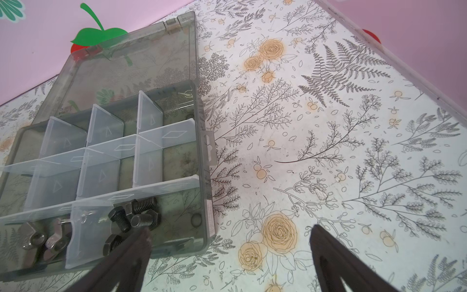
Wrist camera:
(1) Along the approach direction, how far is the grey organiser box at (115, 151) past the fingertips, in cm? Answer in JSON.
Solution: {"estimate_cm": 14.0}
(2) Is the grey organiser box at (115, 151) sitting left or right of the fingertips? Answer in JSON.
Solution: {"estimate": "left"}
